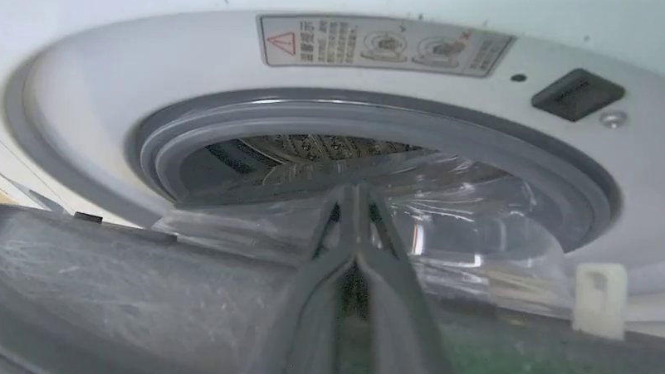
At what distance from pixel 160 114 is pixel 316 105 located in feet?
0.280

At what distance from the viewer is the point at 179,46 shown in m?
0.154

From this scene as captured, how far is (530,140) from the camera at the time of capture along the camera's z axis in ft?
0.529

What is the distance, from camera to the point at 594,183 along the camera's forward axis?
0.172 metres

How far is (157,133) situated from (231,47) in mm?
92

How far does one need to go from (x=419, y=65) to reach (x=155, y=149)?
161 millimetres

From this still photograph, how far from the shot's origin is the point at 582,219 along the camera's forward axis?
0.198m

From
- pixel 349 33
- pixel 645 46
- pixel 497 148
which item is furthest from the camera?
pixel 497 148

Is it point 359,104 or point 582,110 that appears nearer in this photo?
point 582,110

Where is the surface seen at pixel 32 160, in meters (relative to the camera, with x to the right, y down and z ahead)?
(-0.200, -0.018, 0.274)

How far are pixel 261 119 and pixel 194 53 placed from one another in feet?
0.137

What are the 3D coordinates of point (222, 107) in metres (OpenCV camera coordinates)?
(-0.050, -0.037, 0.188)

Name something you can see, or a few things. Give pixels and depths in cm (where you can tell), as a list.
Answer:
- grey gasket (400, 119): 16.7 cm
- white latch (599, 298)

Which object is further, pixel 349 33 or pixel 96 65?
pixel 96 65

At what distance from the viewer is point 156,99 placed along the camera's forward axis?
0.193m

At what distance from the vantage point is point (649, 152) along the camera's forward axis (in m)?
0.149

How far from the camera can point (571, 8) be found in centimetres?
9.2

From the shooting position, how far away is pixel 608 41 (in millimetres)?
98
